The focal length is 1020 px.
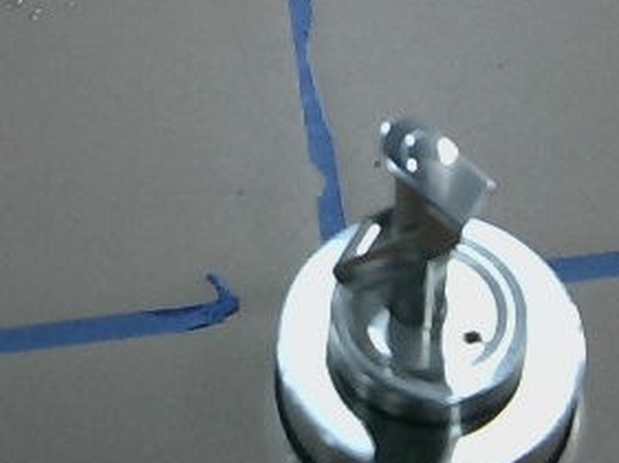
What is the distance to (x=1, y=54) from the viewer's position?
44.4cm

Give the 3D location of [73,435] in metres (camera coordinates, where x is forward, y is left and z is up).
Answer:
(0.343, 0.078, -0.067)

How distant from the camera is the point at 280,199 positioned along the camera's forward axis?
393mm

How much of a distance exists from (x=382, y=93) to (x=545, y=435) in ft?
0.887

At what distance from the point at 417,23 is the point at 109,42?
0.137m

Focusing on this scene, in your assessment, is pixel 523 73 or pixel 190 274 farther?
pixel 523 73

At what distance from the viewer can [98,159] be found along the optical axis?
0.408m

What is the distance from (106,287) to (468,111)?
0.160 meters

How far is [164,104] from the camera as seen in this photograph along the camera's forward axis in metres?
0.423

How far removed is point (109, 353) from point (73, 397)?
19mm

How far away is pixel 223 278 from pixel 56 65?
13.6 cm

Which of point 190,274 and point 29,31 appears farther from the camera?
point 29,31

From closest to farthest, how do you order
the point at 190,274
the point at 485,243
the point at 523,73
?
the point at 485,243 → the point at 190,274 → the point at 523,73

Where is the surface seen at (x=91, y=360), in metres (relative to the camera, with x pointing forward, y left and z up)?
(0.358, 0.076, -0.045)

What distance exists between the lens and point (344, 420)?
16.8 cm

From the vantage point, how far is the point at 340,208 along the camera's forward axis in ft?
1.280

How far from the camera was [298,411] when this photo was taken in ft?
0.564

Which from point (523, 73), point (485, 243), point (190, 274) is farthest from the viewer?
point (523, 73)

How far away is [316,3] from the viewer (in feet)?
1.490

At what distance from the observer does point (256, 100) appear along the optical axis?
42.2cm

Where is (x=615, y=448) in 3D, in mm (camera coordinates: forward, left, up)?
(333, -97, -68)

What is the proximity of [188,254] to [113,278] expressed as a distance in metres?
0.029
